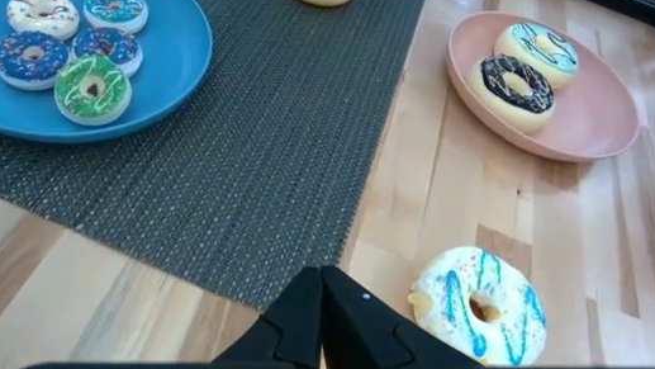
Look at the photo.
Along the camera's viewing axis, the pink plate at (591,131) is 382 millimetres out.
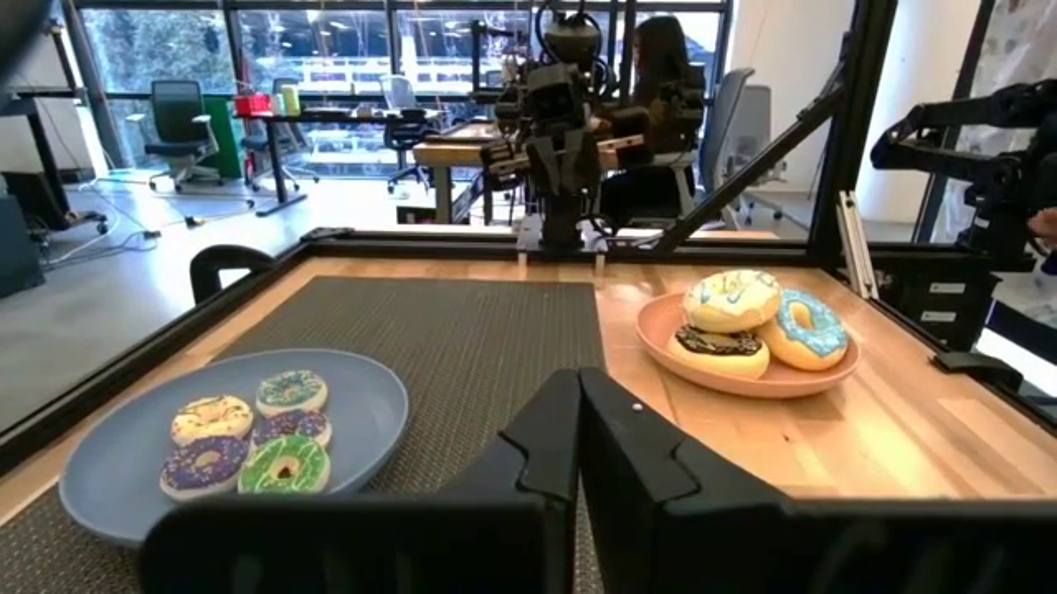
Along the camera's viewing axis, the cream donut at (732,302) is 445 millimetres out.
